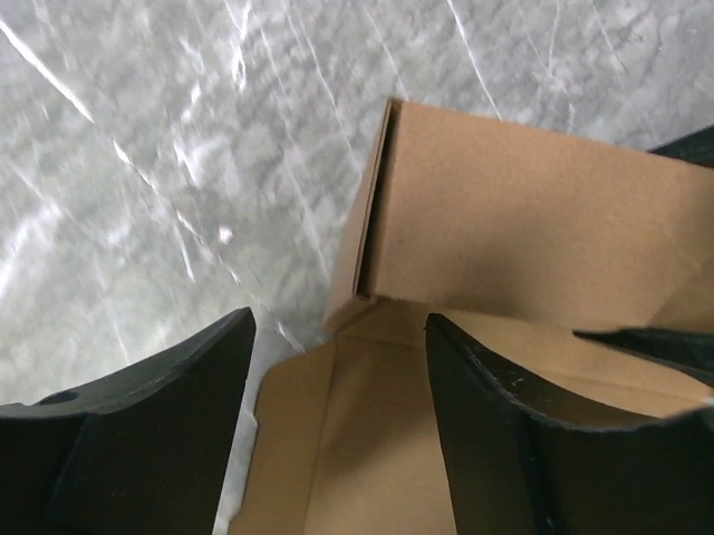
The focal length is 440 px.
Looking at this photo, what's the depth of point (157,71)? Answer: About 19.2 cm
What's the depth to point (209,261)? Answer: About 18.2 cm
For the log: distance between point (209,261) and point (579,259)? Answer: About 13.9 cm
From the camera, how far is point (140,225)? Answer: About 18.1 cm
